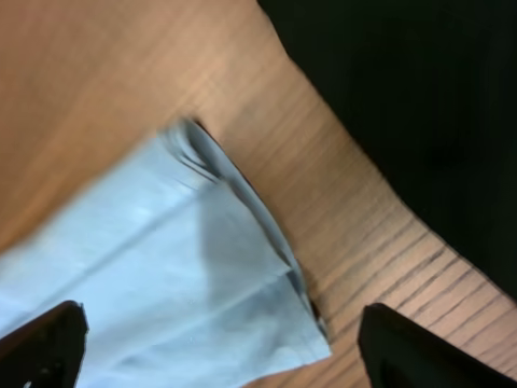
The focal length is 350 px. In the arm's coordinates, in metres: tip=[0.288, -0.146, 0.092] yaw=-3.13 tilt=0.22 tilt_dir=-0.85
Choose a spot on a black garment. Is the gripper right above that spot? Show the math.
Black garment: at (438, 73)
Going straight down, the gripper lands at: (249, 210)
Error right in the picture ≈ 0.082 m
Error up in the picture ≈ 0.069 m
Picture right, in the arm's axes = (cos(yaw), sin(yaw)) = (cos(-3.13), sin(-3.13)) = (-1.000, -0.012)
Picture up, in the arm's axes = (-sin(yaw), cos(yaw)) = (0.012, -1.000)
Move = error right * picture right + error up * picture up = 0.082 * (-1.000, -0.012) + 0.069 * (0.012, -1.000) = (-0.081, -0.070) m
New position = tip + move = (0.288, -0.146) + (-0.081, -0.070) = (0.207, -0.216) m
Length of the move = sqrt((-0.081)^2 + (-0.070)^2) = 0.107 m
Lined up (within 0.02 m)? 0.107 >= 0.02, so no
